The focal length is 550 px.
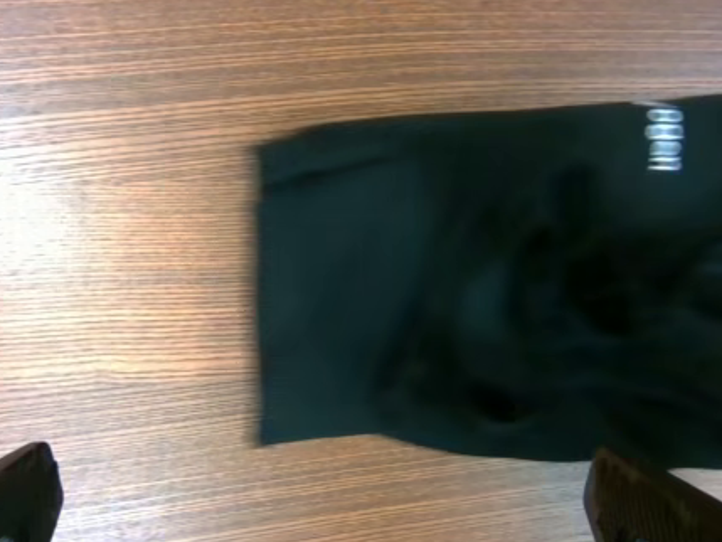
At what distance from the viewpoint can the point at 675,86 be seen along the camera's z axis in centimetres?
30.8

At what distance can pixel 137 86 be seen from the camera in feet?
0.828

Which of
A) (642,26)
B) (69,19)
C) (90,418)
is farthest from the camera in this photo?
(642,26)

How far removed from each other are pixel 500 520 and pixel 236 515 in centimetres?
15.5

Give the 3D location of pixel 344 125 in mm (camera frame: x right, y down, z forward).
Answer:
(-9, -73, 275)

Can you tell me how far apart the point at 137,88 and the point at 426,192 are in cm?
15.1

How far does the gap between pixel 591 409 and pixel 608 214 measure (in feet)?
0.371

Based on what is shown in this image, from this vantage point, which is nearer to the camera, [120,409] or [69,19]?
[69,19]

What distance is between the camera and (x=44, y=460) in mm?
88

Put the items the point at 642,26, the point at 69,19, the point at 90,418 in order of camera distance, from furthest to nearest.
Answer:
the point at 642,26 → the point at 90,418 → the point at 69,19

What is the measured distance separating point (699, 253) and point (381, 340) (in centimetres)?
19.0

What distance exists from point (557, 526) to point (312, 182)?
9.93 inches

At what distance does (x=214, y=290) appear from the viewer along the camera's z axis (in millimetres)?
273

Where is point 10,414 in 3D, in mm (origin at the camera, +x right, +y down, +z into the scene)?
(-176, 72, 261)

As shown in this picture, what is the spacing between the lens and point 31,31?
24.0cm

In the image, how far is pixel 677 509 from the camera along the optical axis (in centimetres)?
7.4

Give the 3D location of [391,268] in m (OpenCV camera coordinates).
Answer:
(0.015, -0.001, 0.290)

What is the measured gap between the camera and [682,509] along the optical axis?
7.3cm

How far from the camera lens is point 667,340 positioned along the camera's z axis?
32.5 cm

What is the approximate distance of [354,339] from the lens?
0.955ft

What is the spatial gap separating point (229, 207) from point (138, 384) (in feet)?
0.333

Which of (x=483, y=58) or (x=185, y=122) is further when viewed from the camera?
(x=483, y=58)
